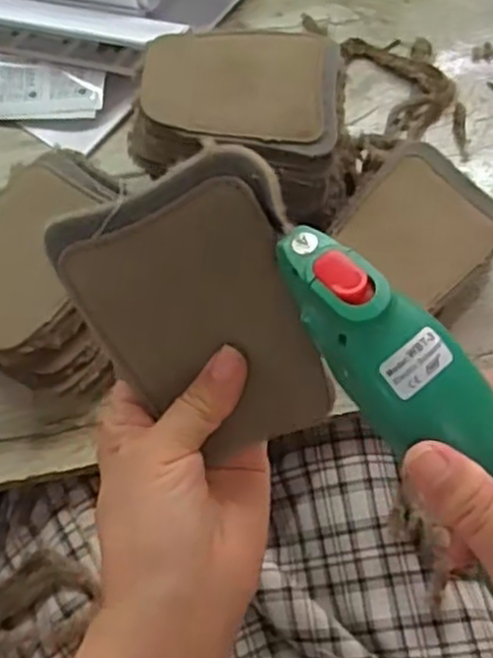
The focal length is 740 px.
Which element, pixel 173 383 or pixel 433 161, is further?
pixel 433 161

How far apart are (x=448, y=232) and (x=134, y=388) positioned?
24.8 centimetres

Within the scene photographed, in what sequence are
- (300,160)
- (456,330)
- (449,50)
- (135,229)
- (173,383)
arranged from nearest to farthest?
1. (135,229)
2. (173,383)
3. (300,160)
4. (456,330)
5. (449,50)

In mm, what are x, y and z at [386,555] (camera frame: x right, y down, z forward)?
(88, 141, 473)

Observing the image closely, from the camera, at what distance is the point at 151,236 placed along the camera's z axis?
0.293 meters

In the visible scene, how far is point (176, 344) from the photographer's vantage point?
1.037ft

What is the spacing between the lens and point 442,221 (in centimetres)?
47.6

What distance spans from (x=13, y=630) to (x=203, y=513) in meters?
0.238

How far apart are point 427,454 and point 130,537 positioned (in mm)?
118

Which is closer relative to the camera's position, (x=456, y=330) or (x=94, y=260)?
(x=94, y=260)

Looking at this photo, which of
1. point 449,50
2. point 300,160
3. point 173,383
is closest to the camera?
point 173,383

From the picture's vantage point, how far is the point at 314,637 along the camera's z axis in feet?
1.476

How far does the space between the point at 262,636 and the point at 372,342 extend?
0.965ft

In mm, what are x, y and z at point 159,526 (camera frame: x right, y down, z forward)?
(-33, 74, 291)

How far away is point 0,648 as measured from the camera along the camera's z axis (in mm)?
474

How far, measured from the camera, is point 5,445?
19.25 inches

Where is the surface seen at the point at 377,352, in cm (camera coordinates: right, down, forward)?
(4.6, 0.8, 26.1)

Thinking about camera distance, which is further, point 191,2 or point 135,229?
point 191,2

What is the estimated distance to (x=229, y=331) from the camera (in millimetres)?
313

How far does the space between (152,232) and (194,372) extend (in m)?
0.066

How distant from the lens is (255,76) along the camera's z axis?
18.30 inches

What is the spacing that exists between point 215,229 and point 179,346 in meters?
0.055

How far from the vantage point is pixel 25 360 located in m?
0.445
